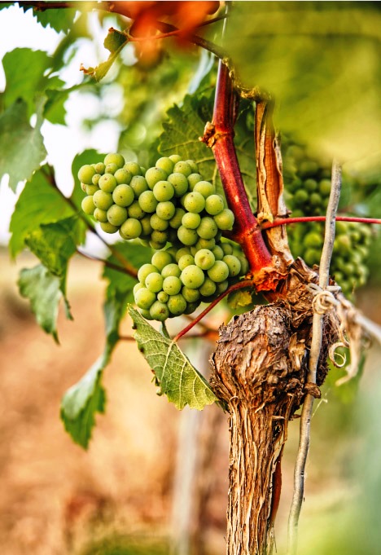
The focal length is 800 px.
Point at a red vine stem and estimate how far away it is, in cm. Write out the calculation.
Location: (234, 173)
Edge pixels: (219, 64), (256, 273)
Apparent size = sqrt((256 - 219)^2 + (273 - 64)^2) = 212 px
Actual size: about 13.8 cm
Depth = focal length * actual size / apparent size = 800 * 13.8 / 212 = 52.1 cm
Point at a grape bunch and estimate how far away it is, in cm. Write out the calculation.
Location: (166, 230)
Edge pixels: (107, 155), (216, 295)
Apparent size = sqrt((216 - 107)^2 + (295 - 155)^2) = 177 px
Actual size: about 11.2 cm
Depth = focal length * actual size / apparent size = 800 * 11.2 / 177 = 50.6 cm
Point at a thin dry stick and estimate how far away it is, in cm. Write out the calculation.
Location: (313, 363)
Edge pixels: (291, 552), (336, 164)
Apparent size = sqrt((336 - 291)^2 + (552 - 164)^2) = 391 px
Actual size: about 22.3 cm
Depth = focal length * actual size / apparent size = 800 * 22.3 / 391 = 45.6 cm
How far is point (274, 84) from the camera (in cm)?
32.1
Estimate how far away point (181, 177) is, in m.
0.500
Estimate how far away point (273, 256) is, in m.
0.510
